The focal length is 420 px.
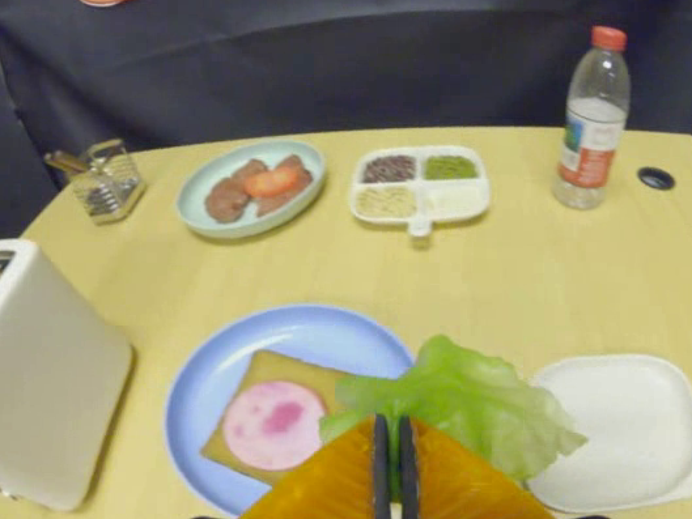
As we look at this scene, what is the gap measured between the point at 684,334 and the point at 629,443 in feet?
0.442

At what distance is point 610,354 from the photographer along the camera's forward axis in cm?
27.6

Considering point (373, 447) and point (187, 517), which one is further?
point (187, 517)

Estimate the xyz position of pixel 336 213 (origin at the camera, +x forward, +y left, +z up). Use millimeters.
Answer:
(483, 11, 60)

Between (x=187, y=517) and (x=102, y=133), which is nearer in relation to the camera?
(x=187, y=517)

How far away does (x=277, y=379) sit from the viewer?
0.272 metres

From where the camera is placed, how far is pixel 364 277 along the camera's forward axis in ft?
1.310

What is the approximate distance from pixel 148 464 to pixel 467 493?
29.6 cm

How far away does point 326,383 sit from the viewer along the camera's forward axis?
266 millimetres

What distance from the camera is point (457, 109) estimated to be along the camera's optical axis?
68.7 cm

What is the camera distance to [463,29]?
1.877 feet

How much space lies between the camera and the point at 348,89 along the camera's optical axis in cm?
68.9

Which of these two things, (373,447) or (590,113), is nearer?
(373,447)

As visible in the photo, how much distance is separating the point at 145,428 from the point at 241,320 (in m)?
0.144

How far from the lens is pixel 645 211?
1.288 feet

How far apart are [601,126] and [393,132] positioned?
1.140 feet

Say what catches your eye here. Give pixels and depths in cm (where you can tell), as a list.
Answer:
- blue plate (203, 388): 31.3 cm
- white toaster (13, 375)
- leafy greens (478, 404)
- small wire basket (101, 183)
- white square tray (637, 430): 21.3 cm
- red cap (607, 41): 27.5 cm

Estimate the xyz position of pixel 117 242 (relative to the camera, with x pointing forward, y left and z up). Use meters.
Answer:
(0.523, 0.321, 0.023)
